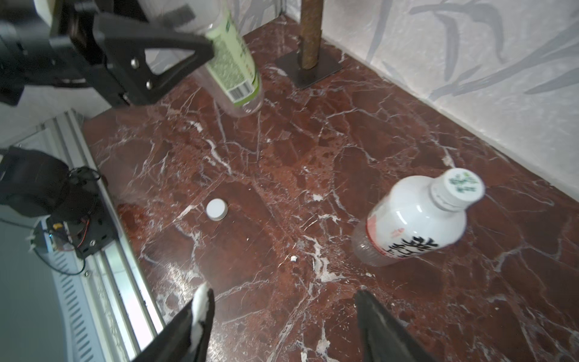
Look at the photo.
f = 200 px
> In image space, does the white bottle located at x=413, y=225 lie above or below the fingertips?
above
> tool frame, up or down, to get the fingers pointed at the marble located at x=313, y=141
down
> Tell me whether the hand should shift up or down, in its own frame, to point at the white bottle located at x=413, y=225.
down
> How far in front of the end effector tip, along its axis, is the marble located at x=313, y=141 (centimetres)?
40.3 centimetres
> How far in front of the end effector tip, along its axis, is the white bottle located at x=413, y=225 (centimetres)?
10.0 centimetres
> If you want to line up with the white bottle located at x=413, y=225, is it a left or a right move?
right
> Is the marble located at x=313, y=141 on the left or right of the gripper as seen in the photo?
right
